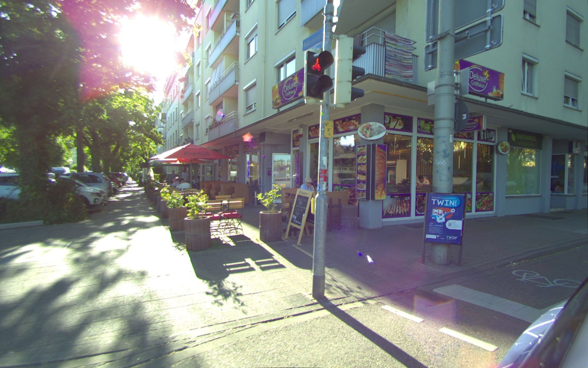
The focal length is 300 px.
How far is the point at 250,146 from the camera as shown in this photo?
52.5 ft

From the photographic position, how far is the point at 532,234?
7583mm

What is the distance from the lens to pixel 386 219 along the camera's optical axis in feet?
27.4

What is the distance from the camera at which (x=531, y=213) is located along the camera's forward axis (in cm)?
1151

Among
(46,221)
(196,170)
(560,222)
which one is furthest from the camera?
(196,170)

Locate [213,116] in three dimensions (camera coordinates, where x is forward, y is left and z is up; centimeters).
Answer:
(2276, 571, 457)

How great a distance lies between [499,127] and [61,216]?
14.8 m

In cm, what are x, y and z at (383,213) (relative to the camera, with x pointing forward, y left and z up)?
(818, -252, -86)

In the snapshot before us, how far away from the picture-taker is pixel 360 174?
26.7ft

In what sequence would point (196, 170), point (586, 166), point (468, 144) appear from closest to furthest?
point (468, 144), point (586, 166), point (196, 170)

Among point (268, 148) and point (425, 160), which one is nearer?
point (268, 148)

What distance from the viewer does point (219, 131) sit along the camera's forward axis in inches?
796

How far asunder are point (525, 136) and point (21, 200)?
57.7 feet

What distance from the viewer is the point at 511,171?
12501mm

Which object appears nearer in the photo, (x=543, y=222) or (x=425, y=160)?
(x=543, y=222)

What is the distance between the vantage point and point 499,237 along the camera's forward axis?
7151 mm

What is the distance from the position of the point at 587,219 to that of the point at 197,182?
2337 centimetres

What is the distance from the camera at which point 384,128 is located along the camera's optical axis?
7.71 m

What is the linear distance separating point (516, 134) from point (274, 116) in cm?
911

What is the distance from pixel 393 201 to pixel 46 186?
35.5 ft

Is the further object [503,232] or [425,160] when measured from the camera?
[425,160]

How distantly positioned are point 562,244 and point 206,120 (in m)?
23.5

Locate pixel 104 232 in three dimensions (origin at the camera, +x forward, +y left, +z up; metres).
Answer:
(7.72, 4.72, -1.28)
